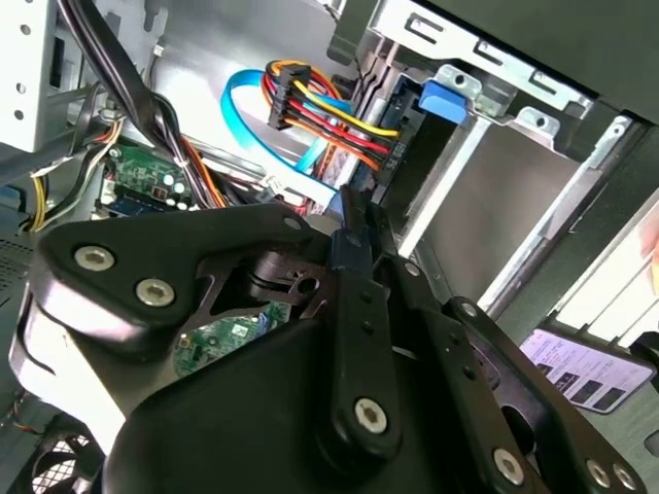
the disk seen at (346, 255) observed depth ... 0.111 m
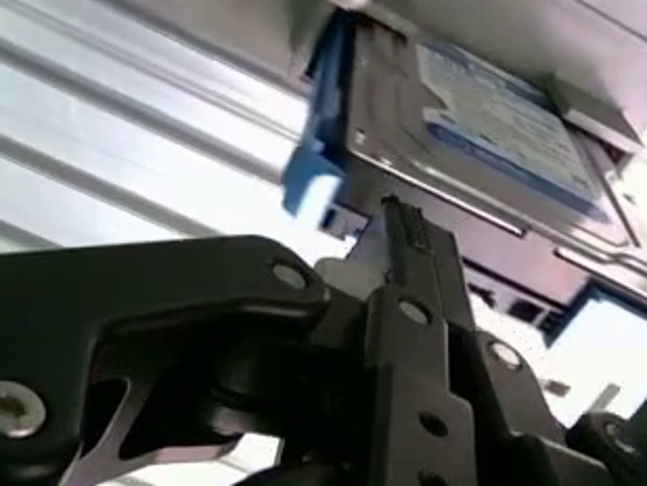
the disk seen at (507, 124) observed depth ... 0.255 m
